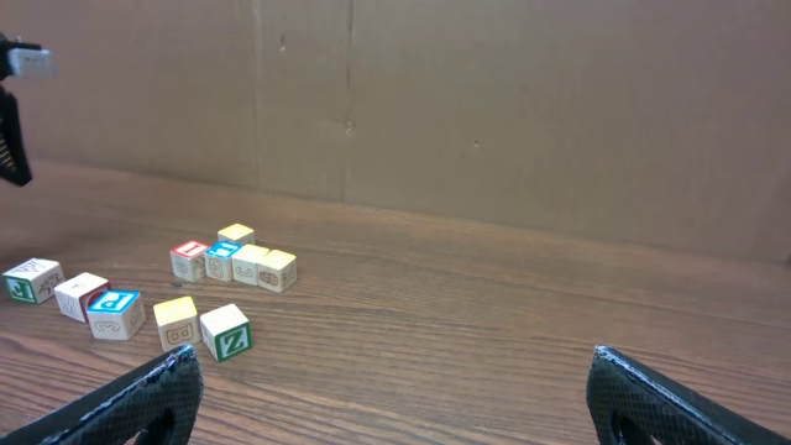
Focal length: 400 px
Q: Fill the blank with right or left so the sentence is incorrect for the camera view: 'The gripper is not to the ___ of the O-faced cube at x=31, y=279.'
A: right
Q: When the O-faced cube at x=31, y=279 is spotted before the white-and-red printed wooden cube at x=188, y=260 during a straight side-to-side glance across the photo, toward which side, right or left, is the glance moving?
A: right
